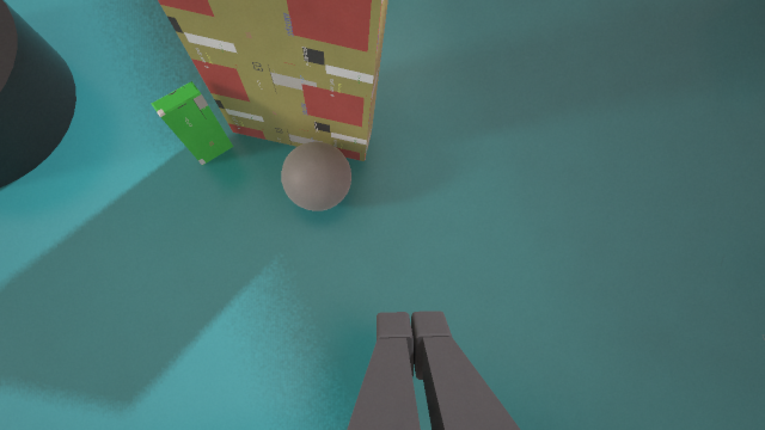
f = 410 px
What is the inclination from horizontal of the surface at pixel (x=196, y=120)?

90°.

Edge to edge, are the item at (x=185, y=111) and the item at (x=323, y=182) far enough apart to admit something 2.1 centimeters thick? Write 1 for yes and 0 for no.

1

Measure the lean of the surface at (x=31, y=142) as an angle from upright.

0°.

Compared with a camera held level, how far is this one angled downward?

73°.

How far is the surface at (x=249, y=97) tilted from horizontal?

90°.

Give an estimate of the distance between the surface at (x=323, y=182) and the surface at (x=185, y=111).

7.6 centimeters.

